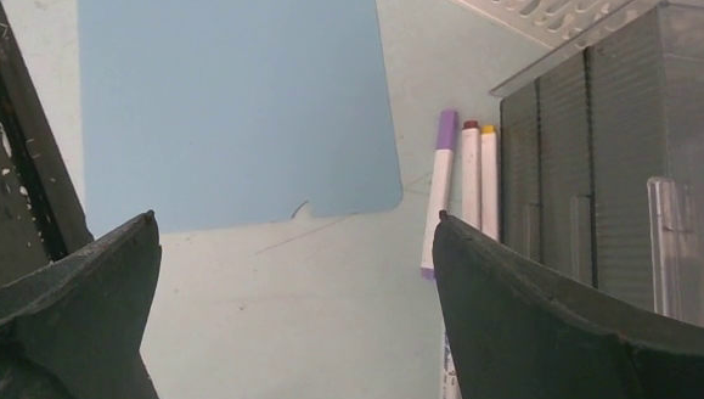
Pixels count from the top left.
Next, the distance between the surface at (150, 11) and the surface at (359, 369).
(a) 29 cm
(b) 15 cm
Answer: a
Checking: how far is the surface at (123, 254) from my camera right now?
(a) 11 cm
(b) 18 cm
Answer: a
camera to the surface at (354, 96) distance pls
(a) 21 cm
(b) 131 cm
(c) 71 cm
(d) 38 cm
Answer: d
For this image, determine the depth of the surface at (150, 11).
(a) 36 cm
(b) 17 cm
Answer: a
